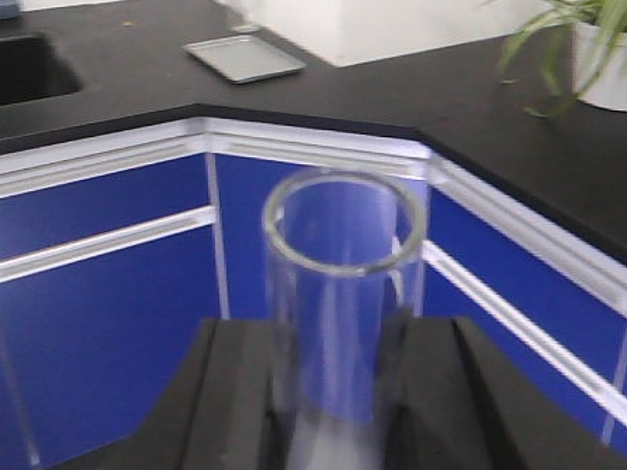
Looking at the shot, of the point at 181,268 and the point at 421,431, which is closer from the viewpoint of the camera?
the point at 421,431

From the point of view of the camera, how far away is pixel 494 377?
0.302 feet

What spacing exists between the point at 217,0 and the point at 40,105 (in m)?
0.705

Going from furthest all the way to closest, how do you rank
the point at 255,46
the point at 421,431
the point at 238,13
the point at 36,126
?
1. the point at 238,13
2. the point at 255,46
3. the point at 36,126
4. the point at 421,431

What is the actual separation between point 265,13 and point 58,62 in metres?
0.432

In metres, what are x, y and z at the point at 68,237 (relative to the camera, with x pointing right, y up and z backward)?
(-0.394, -0.002, -1.146)

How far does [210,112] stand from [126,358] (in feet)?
1.629

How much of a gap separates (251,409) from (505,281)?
0.947 m

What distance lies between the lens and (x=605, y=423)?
897mm

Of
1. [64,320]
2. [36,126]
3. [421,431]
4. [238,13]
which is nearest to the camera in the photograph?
[421,431]

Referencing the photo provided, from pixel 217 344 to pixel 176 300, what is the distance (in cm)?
123.3

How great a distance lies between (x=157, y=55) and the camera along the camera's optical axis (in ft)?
4.343

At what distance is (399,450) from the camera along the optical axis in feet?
0.293

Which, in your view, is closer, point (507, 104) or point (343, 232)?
point (343, 232)

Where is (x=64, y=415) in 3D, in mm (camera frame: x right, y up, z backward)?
(-446, -322, -1307)

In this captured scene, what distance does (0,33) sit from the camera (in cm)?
144.8

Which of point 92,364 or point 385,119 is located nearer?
point 385,119

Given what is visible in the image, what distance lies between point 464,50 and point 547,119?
34.3 centimetres

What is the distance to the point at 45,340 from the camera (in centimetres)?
121.4

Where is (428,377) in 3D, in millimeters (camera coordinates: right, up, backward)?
(16, -19, -96)

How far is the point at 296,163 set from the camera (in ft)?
3.718

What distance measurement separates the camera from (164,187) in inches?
46.83

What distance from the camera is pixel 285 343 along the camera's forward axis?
0.097 meters
